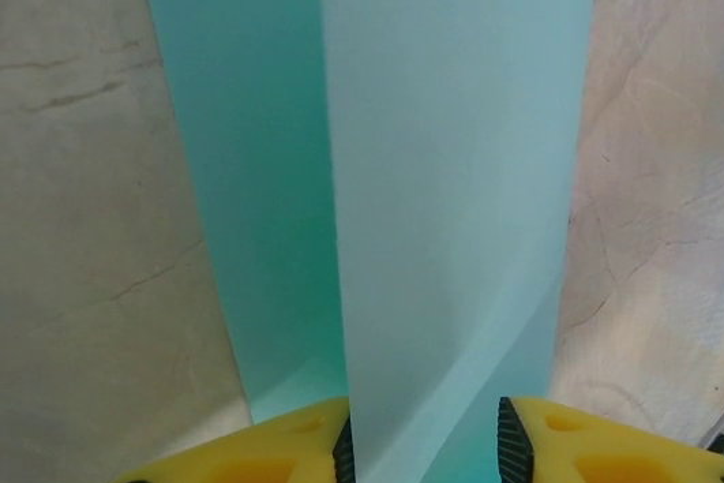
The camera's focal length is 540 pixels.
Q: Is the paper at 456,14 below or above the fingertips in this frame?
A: above
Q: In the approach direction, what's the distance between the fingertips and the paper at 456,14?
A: 3.3 centimeters
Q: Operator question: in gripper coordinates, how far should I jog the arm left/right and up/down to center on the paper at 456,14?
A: 0.4 centimeters to the right / 6.4 centimeters up
